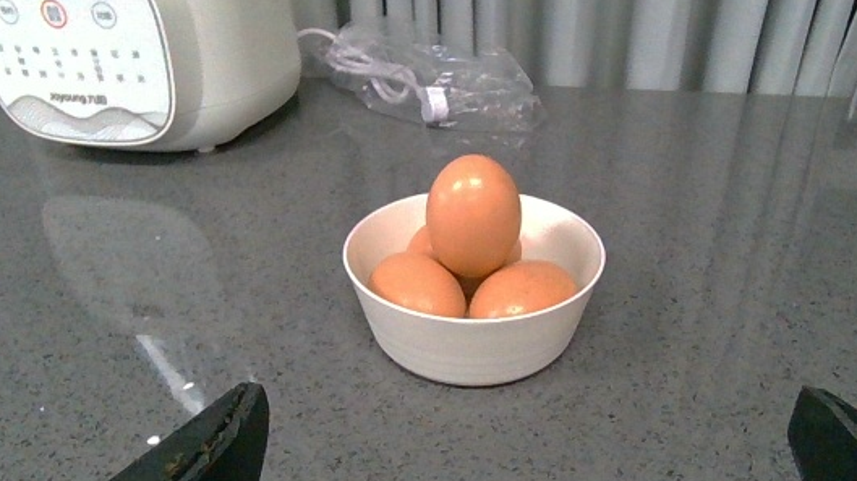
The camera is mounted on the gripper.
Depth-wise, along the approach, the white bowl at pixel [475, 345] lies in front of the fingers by 13.2cm.
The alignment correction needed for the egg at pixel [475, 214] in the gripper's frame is 0.5cm left and 5.3cm down.
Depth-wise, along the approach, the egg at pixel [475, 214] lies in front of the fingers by 17.5cm.
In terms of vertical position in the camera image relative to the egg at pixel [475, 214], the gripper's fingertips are further down.
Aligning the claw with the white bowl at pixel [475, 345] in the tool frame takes 0.5cm left and 9.0cm down.
